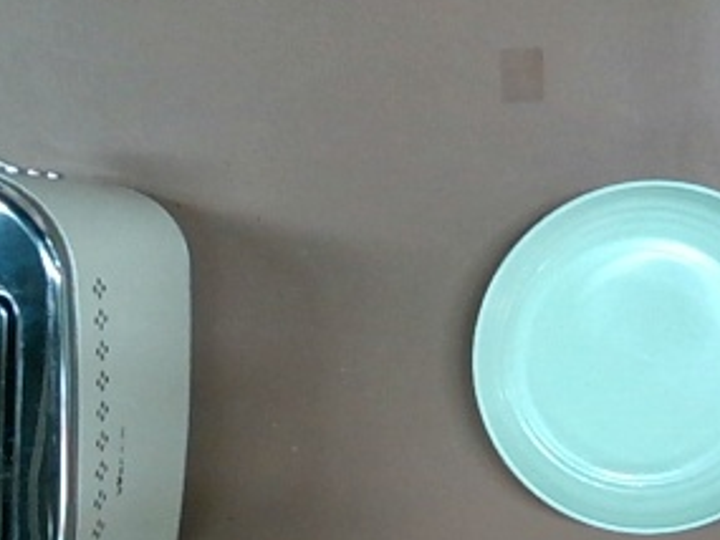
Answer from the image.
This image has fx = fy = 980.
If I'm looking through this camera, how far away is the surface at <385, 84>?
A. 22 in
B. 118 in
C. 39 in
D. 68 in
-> A. 22 in
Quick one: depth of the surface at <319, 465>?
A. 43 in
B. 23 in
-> B. 23 in
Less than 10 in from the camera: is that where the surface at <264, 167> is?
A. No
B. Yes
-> A. No
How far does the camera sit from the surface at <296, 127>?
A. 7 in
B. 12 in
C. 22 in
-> C. 22 in
